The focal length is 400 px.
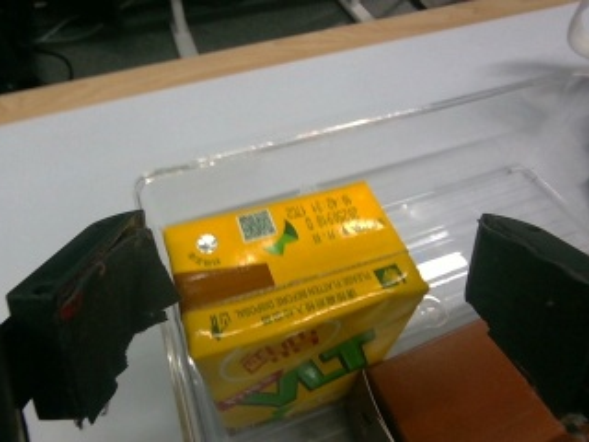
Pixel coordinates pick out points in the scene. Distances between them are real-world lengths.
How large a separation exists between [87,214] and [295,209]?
198 mm

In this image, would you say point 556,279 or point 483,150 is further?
point 483,150

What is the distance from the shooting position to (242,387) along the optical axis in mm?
120

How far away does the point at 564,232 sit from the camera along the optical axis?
262mm

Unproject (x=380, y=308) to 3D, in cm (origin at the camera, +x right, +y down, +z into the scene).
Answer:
(2.2, 2.3, 10.6)

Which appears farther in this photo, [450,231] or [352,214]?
[450,231]

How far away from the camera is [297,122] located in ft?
1.05

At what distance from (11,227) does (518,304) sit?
11.20 inches

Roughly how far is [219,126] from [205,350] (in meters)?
0.25

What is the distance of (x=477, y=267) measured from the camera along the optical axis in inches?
3.75

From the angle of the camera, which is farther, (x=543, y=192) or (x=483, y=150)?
(x=483, y=150)

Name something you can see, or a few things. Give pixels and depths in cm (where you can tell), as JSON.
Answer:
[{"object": "clear bin", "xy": [473, 150]}, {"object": "yellow drink carton", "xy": [297, 304], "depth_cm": 10.0}]

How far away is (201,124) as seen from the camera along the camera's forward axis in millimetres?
317

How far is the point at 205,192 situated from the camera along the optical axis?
10.62 inches

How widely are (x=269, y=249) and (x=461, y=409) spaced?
8.8 cm

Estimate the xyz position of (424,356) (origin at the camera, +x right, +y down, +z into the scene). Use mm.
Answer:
(47, 49, 148)

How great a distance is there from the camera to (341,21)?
66.53 inches

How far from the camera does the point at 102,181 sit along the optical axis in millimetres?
277
